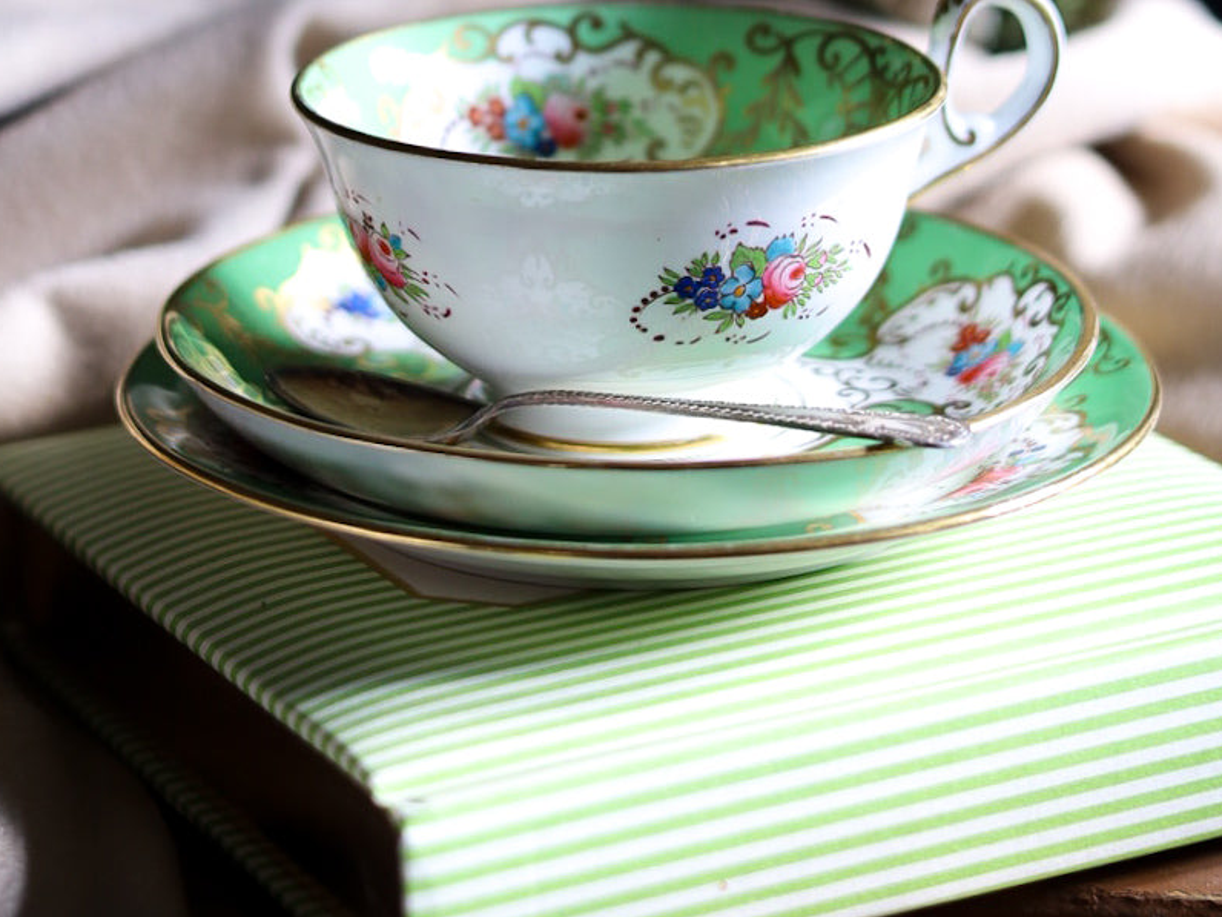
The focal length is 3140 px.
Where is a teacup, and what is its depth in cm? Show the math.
Position in the image: (651, 178)
Edges: (346, 220), (1040, 106)
Size in the image = √((1040 - 346)² + (220 - 106)²) = 703 px
Real size ≈ 11.2 cm
Distance from the camera = focal length · real size / size in the image = 3140 · 11.2 / 703 = 50.0 cm
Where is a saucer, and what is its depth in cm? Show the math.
Position in the image: (668, 558)
Edges: (166, 463), (1147, 430)
Size in the image = √((1147 - 166)² + (463 - 430)²) = 982 px
Real size ≈ 14.8 cm
Distance from the camera = focal length · real size / size in the image = 3140 · 14.8 / 982 = 47.3 cm
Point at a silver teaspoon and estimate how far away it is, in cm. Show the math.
Position in the image: (472, 413)
Edges: (274, 389), (967, 430)
Size in the image = √((967 - 274)² + (430 - 389)²) = 694 px
Real size ≈ 11.2 cm
Distance from the camera = focal length · real size / size in the image = 3140 · 11.2 / 694 = 50.7 cm
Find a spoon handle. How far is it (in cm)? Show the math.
Position in the image: (731, 409)
Edges: (444, 429), (969, 429)
Size in the image = 969 - 444 = 525 px
Real size ≈ 8.0 cm
Distance from the camera = focal length · real size / size in the image = 3140 · 8.0 / 525 = 47.8 cm
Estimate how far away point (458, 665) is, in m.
0.459
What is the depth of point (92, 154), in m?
0.641
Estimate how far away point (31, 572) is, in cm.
56.1
